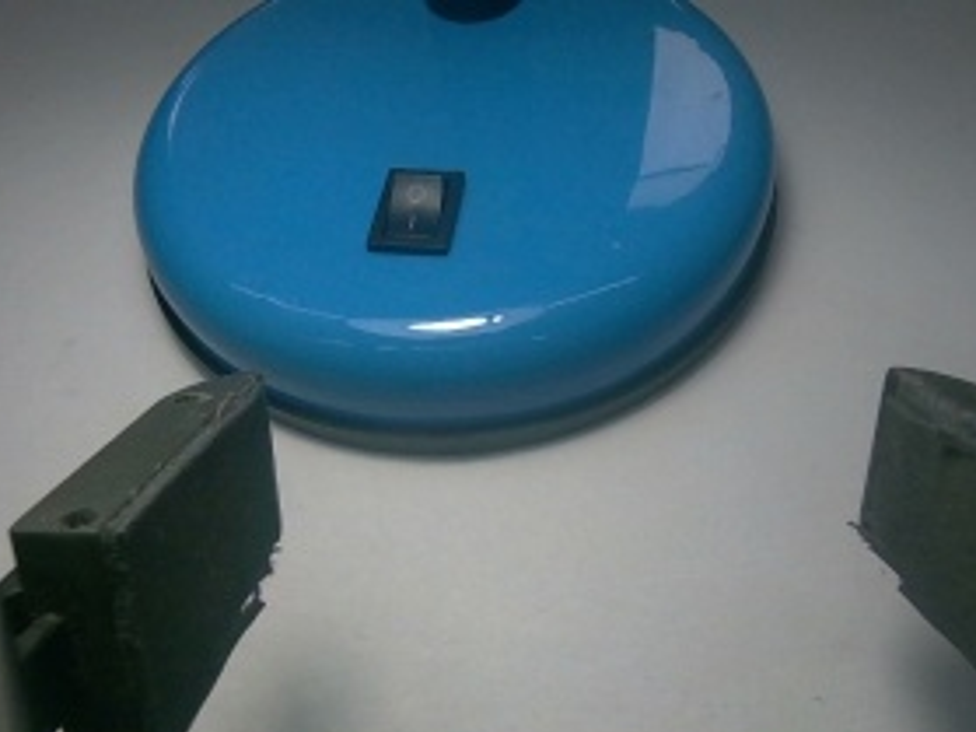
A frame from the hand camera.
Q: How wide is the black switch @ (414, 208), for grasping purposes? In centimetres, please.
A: 1.4 centimetres.
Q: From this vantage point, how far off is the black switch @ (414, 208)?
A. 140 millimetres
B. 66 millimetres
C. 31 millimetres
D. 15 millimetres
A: A
